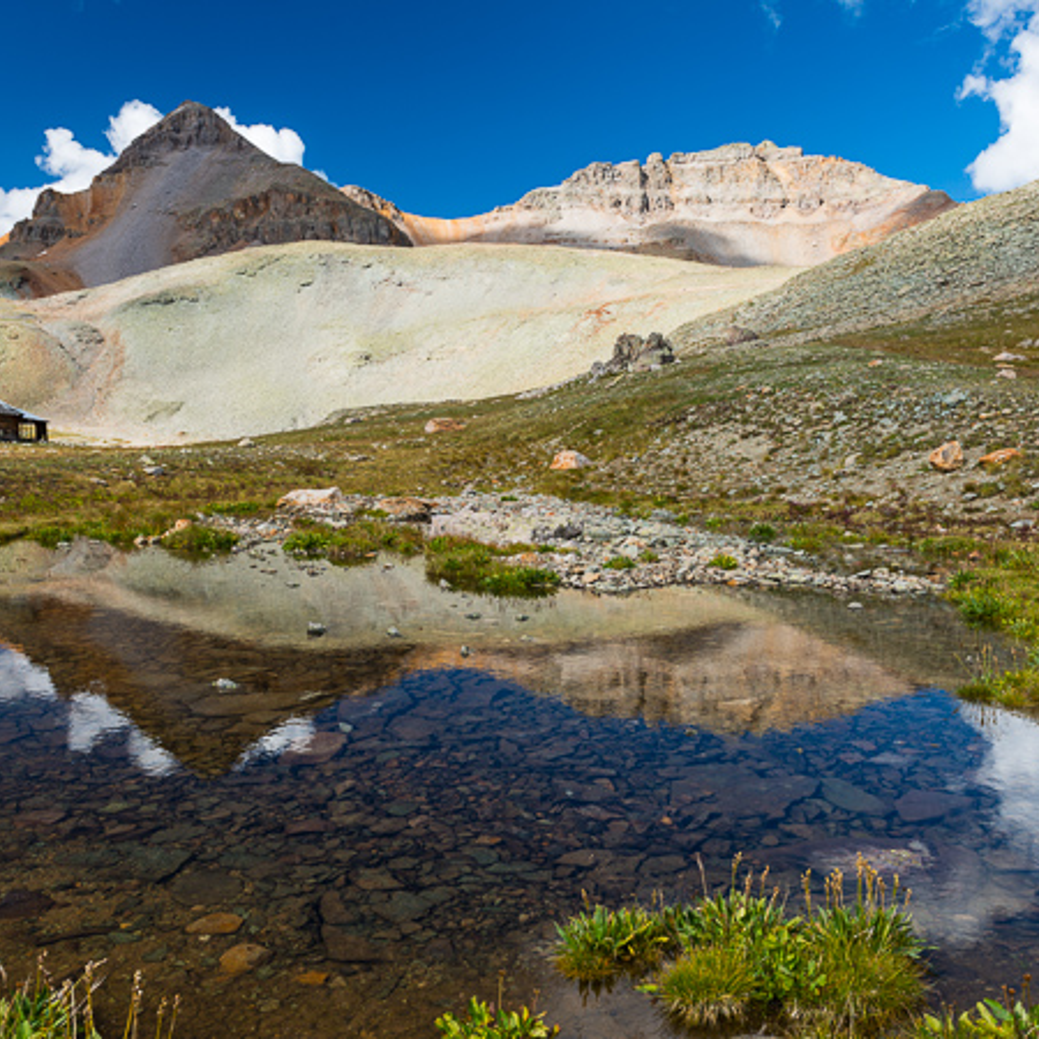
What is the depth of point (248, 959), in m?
5.297
